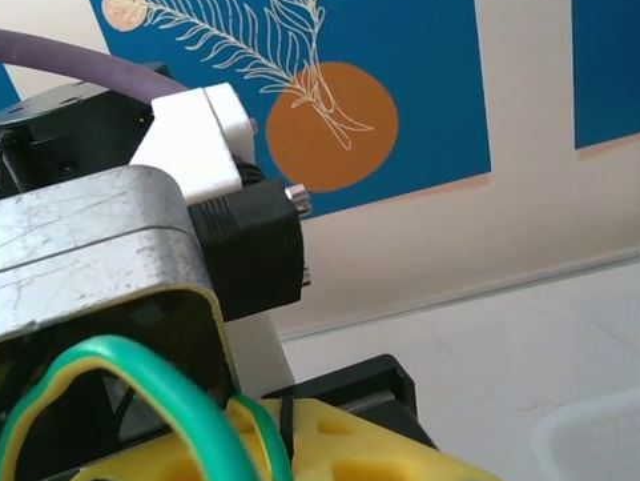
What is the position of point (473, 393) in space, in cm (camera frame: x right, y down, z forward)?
(15.5, 15.6, 54.6)

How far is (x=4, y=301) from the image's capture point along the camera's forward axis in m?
0.06

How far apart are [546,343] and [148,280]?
0.60 metres

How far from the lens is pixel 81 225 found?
0.07 meters

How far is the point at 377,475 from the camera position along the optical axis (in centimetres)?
7.4

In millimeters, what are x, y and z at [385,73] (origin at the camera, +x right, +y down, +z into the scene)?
(76, -196, 620)

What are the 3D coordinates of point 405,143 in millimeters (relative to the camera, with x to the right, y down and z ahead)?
(105, -121, 660)

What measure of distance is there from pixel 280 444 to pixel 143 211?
0.124ft

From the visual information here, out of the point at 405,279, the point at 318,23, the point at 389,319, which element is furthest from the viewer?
the point at 405,279

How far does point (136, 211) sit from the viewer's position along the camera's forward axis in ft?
0.23

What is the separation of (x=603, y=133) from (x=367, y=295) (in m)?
0.37

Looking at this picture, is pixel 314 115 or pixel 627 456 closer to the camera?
pixel 627 456

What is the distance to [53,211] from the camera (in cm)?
7.0

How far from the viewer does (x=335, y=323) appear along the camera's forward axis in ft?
2.46

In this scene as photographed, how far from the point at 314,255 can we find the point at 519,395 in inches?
12.05

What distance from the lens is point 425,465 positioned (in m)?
0.07

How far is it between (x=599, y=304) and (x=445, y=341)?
0.589 feet

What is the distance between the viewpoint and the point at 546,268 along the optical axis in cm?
76.4

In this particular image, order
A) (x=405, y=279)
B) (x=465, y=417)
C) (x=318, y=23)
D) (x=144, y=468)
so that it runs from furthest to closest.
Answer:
(x=405, y=279) > (x=318, y=23) > (x=465, y=417) > (x=144, y=468)

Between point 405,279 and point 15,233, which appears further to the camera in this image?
point 405,279

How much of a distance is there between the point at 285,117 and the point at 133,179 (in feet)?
1.88

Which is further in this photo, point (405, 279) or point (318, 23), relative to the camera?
point (405, 279)

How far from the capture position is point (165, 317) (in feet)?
0.24
